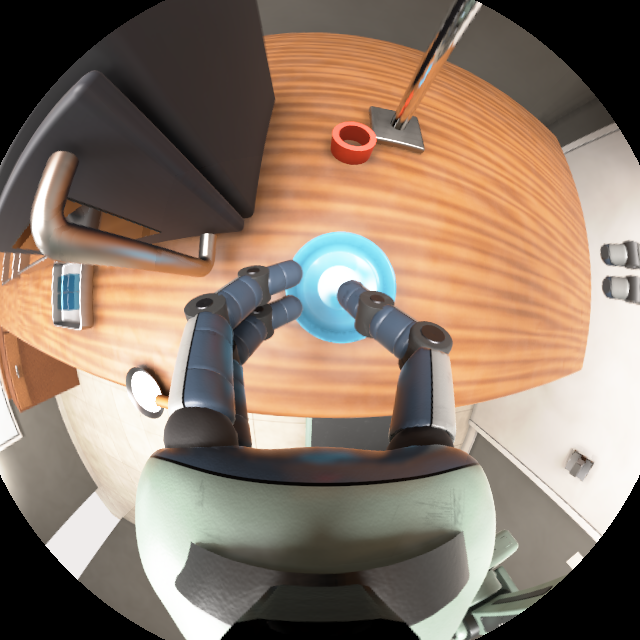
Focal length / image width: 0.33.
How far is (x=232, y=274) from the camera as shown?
20.7 cm

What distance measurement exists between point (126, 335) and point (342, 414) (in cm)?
30.5

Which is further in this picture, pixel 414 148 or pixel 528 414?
pixel 528 414

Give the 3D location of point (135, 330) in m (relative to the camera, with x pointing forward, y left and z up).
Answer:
(0.209, 0.244, -0.014)

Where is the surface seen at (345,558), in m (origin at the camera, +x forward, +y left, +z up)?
(0.015, -0.003, -0.030)

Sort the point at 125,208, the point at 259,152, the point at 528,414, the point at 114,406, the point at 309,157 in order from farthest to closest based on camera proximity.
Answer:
the point at 114,406 → the point at 528,414 → the point at 309,157 → the point at 259,152 → the point at 125,208

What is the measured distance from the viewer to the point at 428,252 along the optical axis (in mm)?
211

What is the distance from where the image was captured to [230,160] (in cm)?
11.5

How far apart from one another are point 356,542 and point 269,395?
0.727 ft

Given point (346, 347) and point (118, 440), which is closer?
point (346, 347)

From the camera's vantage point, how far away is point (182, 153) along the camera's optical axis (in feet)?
0.245

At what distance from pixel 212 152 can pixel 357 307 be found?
12.7 centimetres

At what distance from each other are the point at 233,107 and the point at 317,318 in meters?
0.198

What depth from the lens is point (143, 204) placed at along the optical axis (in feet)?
0.299

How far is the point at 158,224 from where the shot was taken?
131 millimetres

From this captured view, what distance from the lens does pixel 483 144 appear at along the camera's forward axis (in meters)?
0.191

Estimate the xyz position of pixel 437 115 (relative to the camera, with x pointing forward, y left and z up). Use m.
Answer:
(0.185, -0.182, 0.316)

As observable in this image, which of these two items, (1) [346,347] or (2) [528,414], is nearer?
(1) [346,347]

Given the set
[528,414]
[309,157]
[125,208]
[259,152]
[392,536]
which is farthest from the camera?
[528,414]

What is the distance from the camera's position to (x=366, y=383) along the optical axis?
0.737 ft

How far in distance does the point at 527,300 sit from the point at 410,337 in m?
0.320

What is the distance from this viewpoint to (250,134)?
0.446 feet

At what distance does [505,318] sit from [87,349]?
26.18 inches
